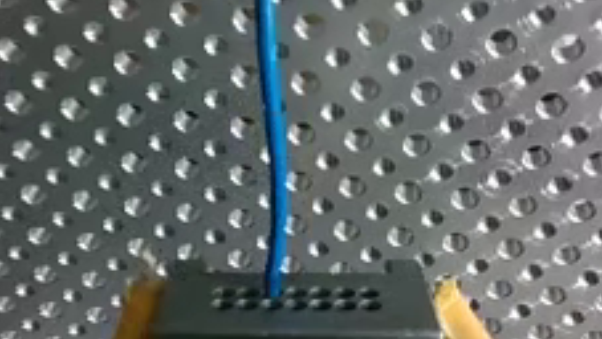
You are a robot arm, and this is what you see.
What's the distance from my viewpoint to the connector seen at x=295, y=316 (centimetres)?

11.4

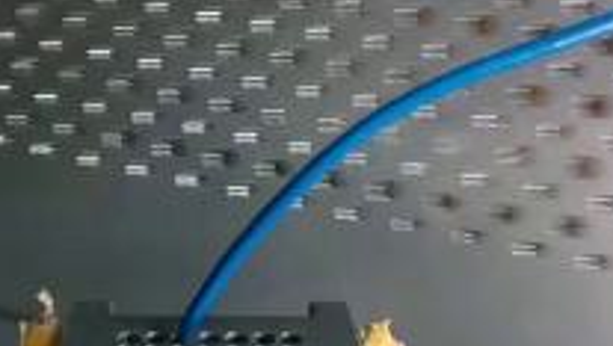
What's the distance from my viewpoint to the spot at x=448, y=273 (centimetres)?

31.5

